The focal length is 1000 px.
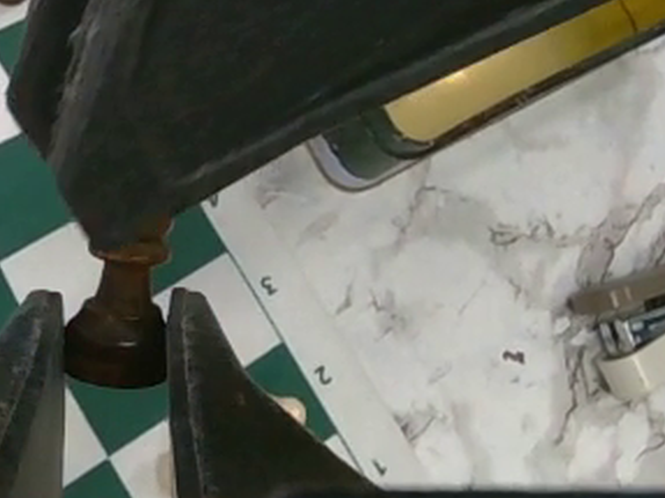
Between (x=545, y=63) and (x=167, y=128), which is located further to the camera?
(x=545, y=63)

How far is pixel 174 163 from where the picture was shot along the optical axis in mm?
120

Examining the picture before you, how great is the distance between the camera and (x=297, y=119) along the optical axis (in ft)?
0.405

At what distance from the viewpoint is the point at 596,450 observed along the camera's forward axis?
40.7 cm

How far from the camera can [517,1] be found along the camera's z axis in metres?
0.123

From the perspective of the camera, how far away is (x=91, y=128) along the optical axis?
0.373 feet

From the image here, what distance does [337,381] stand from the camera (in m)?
0.366

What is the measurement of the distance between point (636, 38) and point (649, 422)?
0.149 m

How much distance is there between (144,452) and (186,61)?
0.238m

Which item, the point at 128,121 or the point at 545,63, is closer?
the point at 128,121

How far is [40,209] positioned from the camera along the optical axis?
13.03 inches

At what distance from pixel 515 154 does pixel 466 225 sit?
0.041 meters

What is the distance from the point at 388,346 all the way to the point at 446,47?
0.864ft

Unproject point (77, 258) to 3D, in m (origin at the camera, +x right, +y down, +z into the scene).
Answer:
(-0.087, 0.003, 0.333)

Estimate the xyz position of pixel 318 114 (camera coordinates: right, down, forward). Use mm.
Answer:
(-2, -16, 123)

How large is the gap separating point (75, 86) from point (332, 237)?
0.873 feet

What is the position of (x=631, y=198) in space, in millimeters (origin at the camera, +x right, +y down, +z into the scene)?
(122, -22, 442)

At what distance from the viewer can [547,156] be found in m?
0.429

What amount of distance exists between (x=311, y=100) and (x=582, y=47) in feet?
0.923

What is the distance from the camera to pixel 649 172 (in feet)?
1.475

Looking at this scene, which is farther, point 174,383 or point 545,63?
point 545,63
